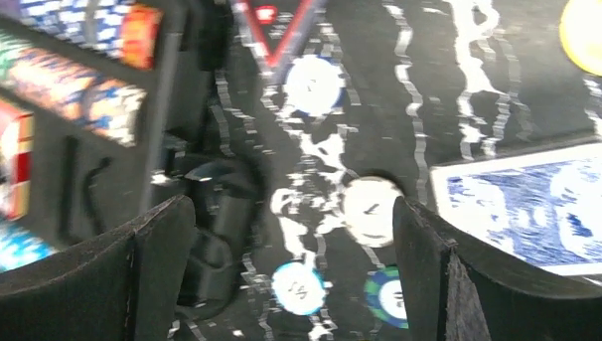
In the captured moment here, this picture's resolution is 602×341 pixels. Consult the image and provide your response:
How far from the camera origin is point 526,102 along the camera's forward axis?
0.744 feet

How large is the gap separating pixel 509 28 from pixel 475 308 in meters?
0.196

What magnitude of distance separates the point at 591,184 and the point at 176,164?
23.7 cm

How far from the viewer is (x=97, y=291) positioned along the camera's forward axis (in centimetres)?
8.6

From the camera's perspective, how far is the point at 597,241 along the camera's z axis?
20.9cm

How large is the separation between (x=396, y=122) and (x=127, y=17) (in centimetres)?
17.5

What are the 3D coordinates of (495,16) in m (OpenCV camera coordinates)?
(0.104, -0.083, 0.225)

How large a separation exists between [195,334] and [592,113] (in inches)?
13.18

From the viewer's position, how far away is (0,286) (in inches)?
2.85

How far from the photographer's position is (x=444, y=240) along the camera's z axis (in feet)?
0.324

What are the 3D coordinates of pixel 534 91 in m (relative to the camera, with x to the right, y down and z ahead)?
(0.125, -0.042, 0.224)

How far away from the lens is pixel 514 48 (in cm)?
22.4

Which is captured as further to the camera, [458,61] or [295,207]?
[295,207]

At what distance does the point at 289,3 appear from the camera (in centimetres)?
26.6

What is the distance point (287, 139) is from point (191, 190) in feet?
0.304

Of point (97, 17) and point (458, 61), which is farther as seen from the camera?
point (97, 17)

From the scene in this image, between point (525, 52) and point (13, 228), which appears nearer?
point (525, 52)

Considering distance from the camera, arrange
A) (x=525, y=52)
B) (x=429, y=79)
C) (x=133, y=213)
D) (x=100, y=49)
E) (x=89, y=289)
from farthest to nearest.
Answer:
(x=133, y=213), (x=100, y=49), (x=429, y=79), (x=525, y=52), (x=89, y=289)

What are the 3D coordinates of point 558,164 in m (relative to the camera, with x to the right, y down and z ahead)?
(0.129, -0.003, 0.210)

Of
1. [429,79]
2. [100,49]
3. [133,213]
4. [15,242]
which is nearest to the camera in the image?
[429,79]

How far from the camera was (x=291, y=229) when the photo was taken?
0.309 metres

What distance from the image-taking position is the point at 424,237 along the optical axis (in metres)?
0.107

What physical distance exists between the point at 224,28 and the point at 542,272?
268 millimetres
